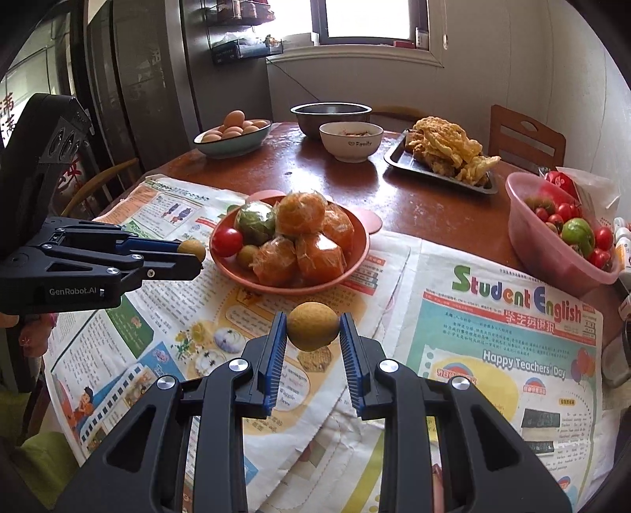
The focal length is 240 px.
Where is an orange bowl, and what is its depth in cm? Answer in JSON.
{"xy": [228, 266], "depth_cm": 21.1}
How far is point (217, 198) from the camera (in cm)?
32.2
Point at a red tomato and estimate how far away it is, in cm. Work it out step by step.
Position in the image: (226, 243)
Opposite edges: (224, 229), (230, 256)
Apparent size = √((230 − 224)² + (256 − 229)²) = 28 px
Physical size ≈ 2.5 cm
Depth = focal length × physical size ÷ apparent size = 240 × 2.5 ÷ 28 = 21.4 cm
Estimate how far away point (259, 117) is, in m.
1.068
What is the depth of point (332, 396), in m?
0.140
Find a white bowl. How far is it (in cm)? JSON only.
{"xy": [342, 141], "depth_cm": 34.8}
